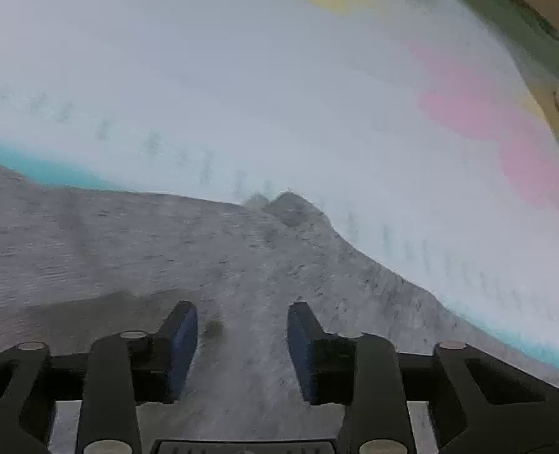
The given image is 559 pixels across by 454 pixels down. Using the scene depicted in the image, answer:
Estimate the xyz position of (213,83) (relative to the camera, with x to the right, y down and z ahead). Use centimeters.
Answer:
(-4.5, -9.9, 31.1)

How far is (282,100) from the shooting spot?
13.25 inches

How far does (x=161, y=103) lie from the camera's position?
27.7cm

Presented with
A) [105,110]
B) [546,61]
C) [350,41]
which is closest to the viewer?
[105,110]

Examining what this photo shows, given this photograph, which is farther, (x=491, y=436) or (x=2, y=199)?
(x=2, y=199)

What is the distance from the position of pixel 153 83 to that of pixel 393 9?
41.9 cm

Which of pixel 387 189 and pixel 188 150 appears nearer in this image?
pixel 188 150

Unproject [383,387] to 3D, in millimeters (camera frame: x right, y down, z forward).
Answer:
(19, 30, 82)

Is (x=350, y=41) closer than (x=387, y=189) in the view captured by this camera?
No

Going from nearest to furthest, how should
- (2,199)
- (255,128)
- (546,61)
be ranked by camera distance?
(2,199) < (255,128) < (546,61)

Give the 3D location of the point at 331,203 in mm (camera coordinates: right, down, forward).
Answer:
(34, -15, 302)

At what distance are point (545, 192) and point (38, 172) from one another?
0.52 meters

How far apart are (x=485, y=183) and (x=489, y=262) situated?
0.332ft

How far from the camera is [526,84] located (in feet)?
2.30

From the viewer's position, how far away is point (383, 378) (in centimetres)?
8.5

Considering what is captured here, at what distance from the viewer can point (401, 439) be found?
66 mm

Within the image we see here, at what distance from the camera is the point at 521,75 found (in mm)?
715

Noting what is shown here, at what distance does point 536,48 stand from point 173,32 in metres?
0.96

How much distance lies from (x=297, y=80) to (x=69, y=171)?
20.8cm

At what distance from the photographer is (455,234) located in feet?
1.15

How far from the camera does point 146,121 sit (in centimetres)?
26.3

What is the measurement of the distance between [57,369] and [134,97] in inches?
8.53

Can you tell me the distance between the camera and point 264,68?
350mm
